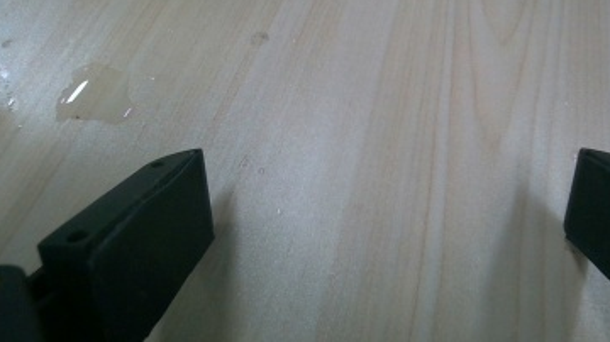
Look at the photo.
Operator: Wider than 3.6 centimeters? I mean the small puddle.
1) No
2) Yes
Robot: 1
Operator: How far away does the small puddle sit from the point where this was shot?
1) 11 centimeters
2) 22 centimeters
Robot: 1
